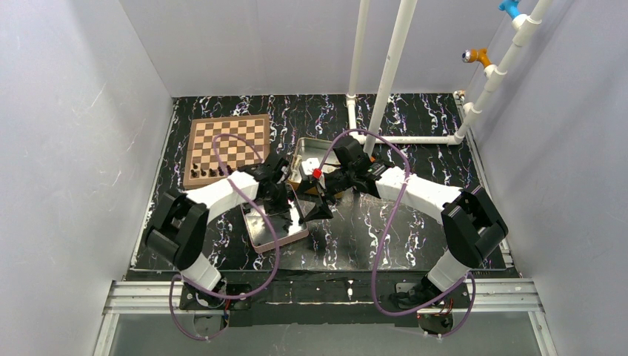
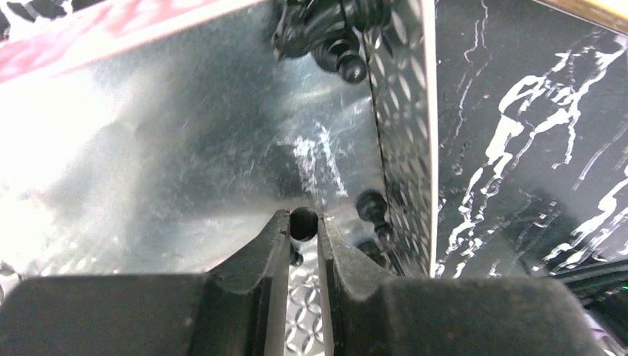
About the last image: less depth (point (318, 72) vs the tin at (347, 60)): The tin at (347, 60)
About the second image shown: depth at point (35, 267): 140 mm
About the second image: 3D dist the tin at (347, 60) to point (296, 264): 127 mm
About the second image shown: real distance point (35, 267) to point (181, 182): 80 mm
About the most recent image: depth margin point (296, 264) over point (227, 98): 74 mm
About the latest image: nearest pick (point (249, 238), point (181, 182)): Point (181, 182)
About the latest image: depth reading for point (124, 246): 146 mm
